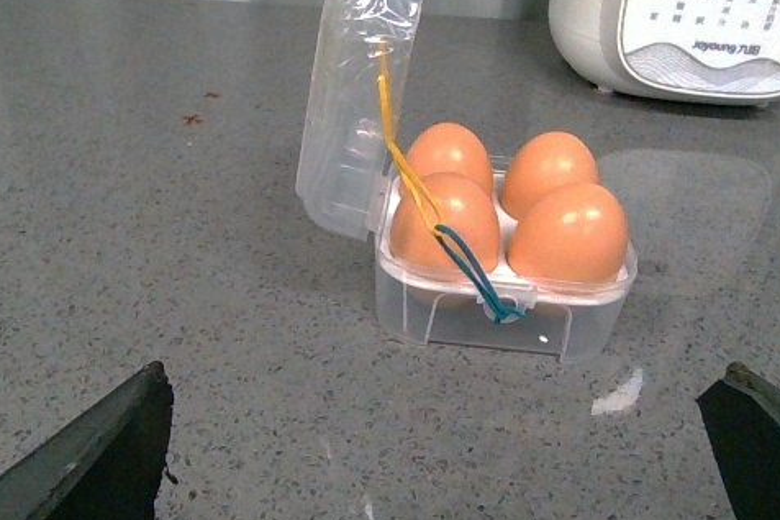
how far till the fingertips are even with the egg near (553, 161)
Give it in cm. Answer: 17.4 centimeters
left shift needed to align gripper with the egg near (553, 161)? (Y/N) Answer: N
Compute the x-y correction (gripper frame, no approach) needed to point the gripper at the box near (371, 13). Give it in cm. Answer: left: 1.1 centimeters, up: 3.3 centimeters
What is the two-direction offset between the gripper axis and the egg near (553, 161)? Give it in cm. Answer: right: 6.3 centimeters, down: 3.4 centimeters
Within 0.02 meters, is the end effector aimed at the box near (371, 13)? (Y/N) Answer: N
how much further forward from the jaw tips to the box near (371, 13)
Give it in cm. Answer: 12.3 centimeters
